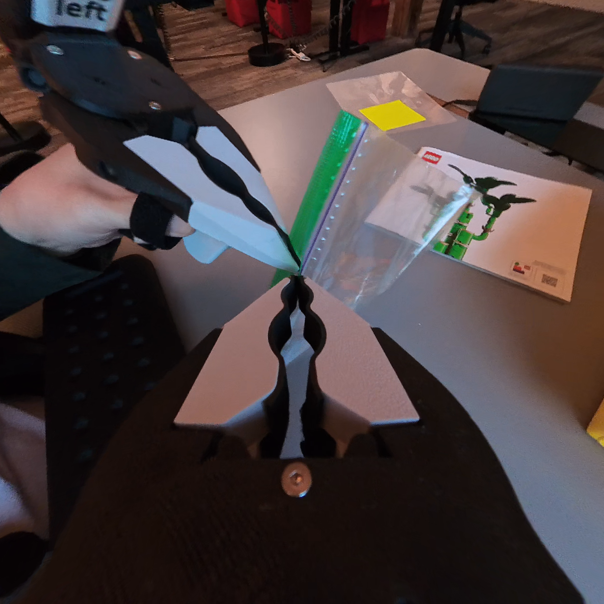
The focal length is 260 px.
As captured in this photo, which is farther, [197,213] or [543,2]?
[543,2]

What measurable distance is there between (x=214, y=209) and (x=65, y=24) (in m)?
0.112

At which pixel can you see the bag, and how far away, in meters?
(366, 226), 0.128 meters

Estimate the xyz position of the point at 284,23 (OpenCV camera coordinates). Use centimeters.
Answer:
(-18.9, -298.1, 273.3)

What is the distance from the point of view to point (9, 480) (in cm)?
17.7

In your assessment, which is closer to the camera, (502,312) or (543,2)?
(502,312)

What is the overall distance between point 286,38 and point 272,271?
3873mm

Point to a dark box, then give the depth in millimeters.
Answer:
(538,100), 370 millimeters

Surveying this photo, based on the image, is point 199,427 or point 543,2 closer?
point 199,427

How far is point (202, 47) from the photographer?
289.2cm

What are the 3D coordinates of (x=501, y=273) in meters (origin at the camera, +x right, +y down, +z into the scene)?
(0.187, -0.026, 0.243)

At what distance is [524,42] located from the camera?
2.454m

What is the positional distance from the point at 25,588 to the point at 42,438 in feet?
0.286

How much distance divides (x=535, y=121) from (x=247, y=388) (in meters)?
0.557

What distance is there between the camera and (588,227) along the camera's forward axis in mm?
268

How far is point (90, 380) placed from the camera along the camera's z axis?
0.192 metres

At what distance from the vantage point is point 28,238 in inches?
6.82

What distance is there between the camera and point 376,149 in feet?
0.376

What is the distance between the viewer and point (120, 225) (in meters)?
0.154

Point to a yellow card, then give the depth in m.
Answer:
[392,103], 0.438 m
